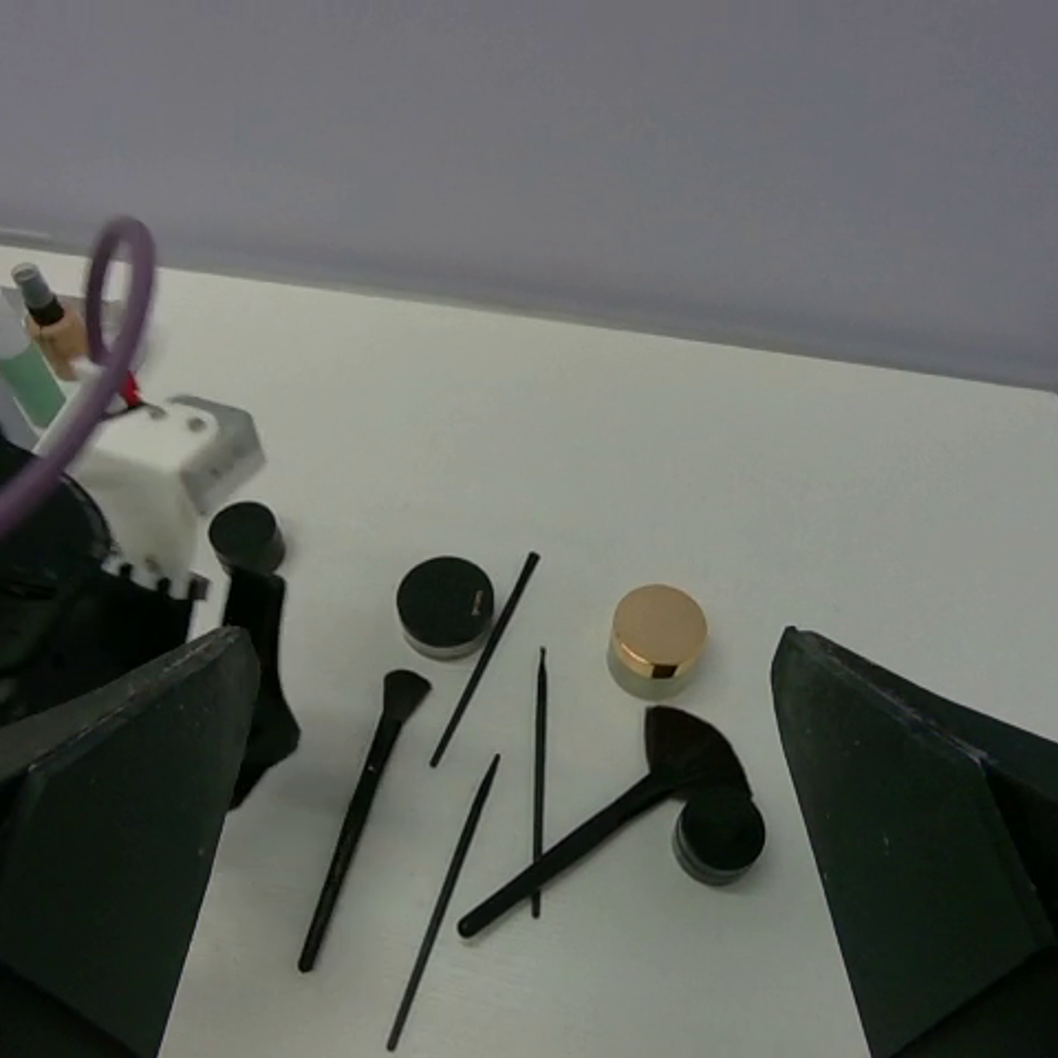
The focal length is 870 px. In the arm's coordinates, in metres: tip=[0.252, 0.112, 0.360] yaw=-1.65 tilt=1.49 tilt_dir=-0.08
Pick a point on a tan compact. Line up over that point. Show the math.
Tan compact: pixel (660, 622)
Going straight down, the gripper lands at: (517, 985)
Error right in the image ≈ 0.085 m
Error up in the image ≈ 0.186 m
Image right, in the arm's axes = (cos(yaw), sin(yaw)) = (cos(-1.65), sin(-1.65)) = (-0.079, -0.997)
Image up, in the arm's axes = (-sin(yaw), cos(yaw)) = (0.997, -0.079)
Move = error right × image right + error up × image up = 0.085 × (-0.079, -0.997) + 0.186 × (0.997, -0.079) = (0.179, -0.099) m
Target = tip + move = (0.252, 0.112) + (0.179, -0.099) = (0.431, 0.013) m
Length of the move = √(0.179² + (-0.099)²) = 0.205 m
Lined up before moving (within 0.02 m)? 0.205 ≥ 0.02, so no
